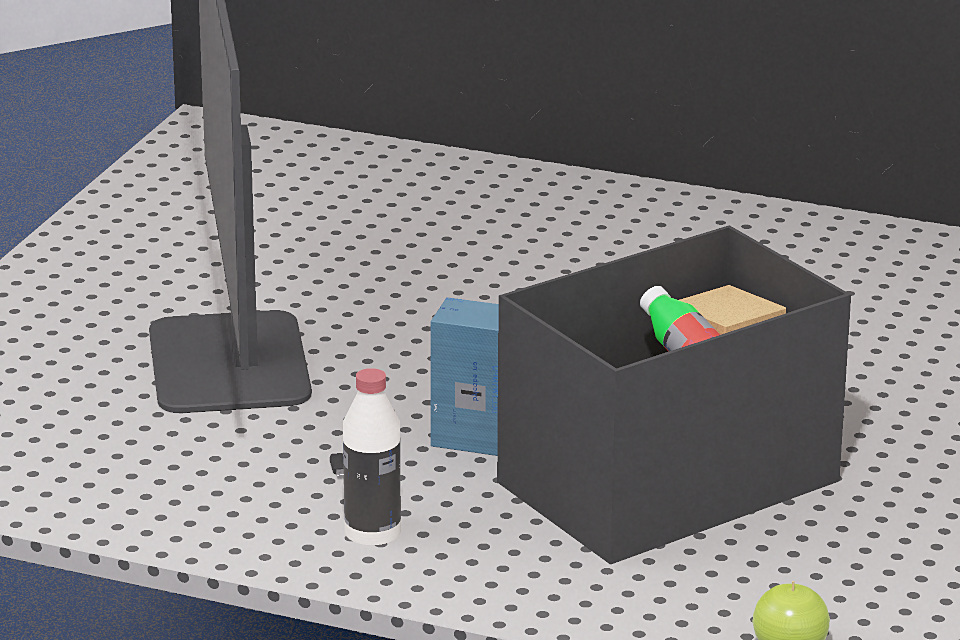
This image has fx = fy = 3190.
3D dist the monitor located at column 208, row 340 to the bottle located at column 371, row 463: 1.6 feet
the USB stick located at column 337, row 464 z distance from camera: 11.1 feet
the bottle located at column 371, row 463 camera range: 10.5 feet
nearer to lens (the box located at column 464, row 376 / the surface at column 643, row 236): The box located at column 464, row 376
the surface at column 27, row 176 camera depth: 18.5 feet
depth reading for the monitor located at column 208, row 340: 11.9 feet
camera proximity the surface at column 214, row 22 vs the surface at column 635, row 84: The surface at column 214, row 22
